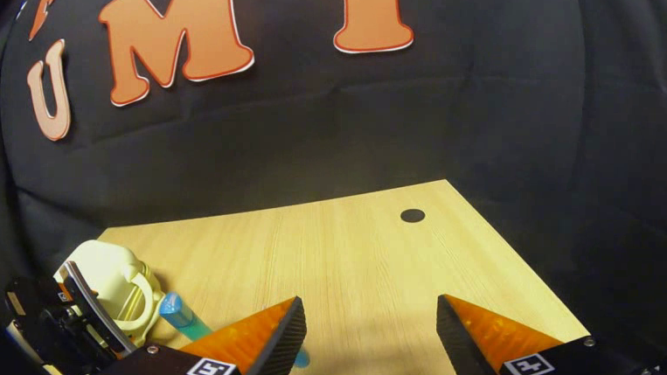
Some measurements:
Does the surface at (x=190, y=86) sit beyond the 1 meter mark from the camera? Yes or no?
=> No
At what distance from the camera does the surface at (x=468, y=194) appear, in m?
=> 0.714
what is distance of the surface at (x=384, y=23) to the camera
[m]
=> 0.446
